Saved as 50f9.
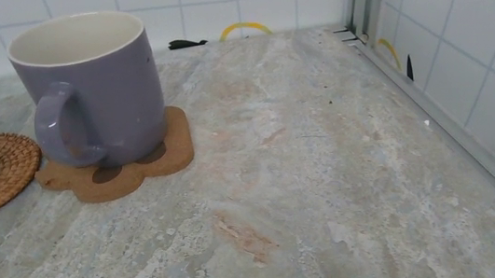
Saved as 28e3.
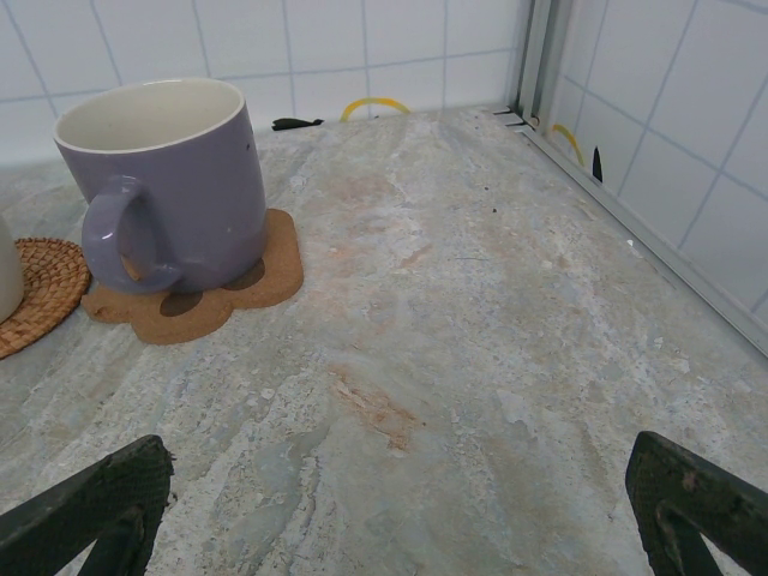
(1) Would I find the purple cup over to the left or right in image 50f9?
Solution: left
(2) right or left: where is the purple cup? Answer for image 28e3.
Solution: left
